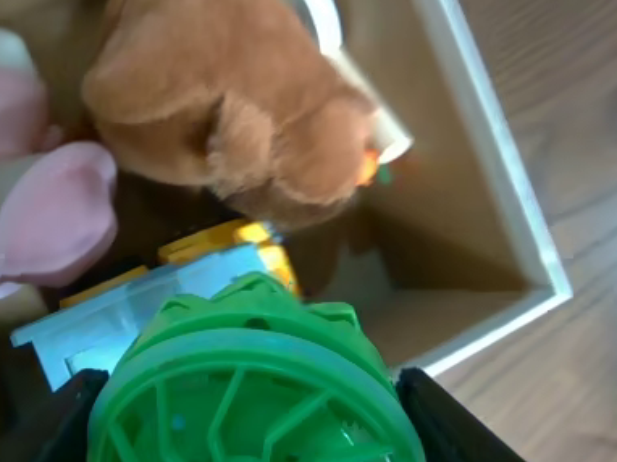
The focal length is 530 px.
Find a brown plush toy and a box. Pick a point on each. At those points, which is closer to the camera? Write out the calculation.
Brown plush toy: pixel (228, 110), depth ≈ 16.5 cm
Box: pixel (436, 256), depth ≈ 22.0 cm
Compare the depths: 16.5 < 22.0
Answer: brown plush toy
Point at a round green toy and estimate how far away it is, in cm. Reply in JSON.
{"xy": [246, 414], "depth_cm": 7.4}
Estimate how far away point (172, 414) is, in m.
0.07
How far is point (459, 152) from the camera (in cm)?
18.4
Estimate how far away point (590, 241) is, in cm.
30.8
